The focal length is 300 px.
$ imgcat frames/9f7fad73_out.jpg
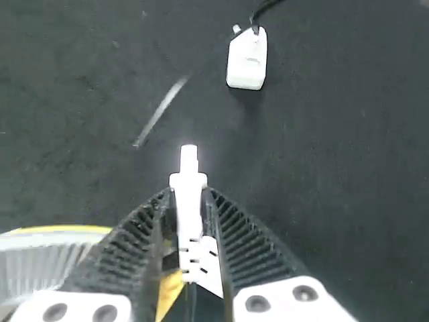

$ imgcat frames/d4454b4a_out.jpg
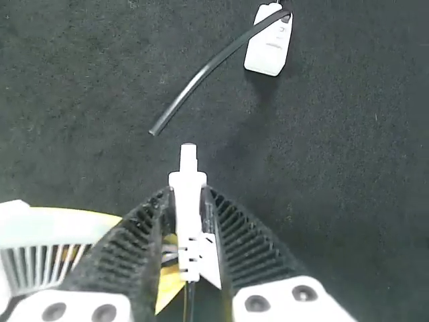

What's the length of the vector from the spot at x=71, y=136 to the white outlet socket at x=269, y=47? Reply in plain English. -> It's about 0.149 meters.
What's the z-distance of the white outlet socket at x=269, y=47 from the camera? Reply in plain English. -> That's 0.207 meters.
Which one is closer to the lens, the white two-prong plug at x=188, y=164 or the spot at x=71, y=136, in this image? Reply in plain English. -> The white two-prong plug at x=188, y=164.
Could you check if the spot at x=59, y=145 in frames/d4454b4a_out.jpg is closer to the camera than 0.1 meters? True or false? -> False
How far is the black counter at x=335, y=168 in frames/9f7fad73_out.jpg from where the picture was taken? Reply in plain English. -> Looks like 0.237 meters.
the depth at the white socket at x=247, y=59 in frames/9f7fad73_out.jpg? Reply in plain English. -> Maybe 0.226 meters.
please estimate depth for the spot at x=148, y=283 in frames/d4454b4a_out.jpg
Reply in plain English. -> The camera is 0.086 meters from the spot at x=148, y=283 in frames/d4454b4a_out.jpg.
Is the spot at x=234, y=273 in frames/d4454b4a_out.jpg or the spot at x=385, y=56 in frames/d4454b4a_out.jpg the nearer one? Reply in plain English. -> The spot at x=234, y=273 in frames/d4454b4a_out.jpg is in front.
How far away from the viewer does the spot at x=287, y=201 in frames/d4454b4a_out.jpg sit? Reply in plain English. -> About 0.227 meters from the camera.
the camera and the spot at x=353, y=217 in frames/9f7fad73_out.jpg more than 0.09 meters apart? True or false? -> True
